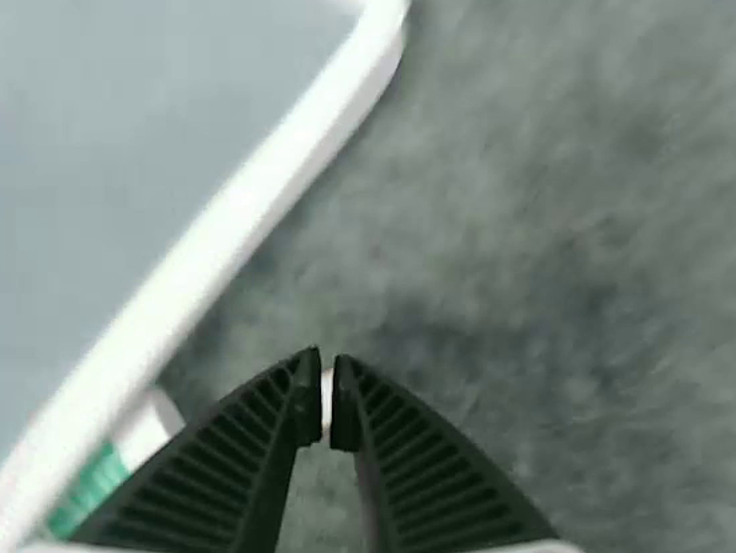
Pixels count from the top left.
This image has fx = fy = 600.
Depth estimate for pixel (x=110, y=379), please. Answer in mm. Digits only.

126

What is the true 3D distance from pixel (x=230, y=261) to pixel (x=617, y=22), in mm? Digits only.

131

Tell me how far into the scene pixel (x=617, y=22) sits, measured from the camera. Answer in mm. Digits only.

174

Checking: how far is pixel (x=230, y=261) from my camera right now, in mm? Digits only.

132

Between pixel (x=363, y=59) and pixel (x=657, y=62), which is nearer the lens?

pixel (x=363, y=59)

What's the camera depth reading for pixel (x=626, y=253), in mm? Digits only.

163

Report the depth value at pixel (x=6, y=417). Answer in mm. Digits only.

161

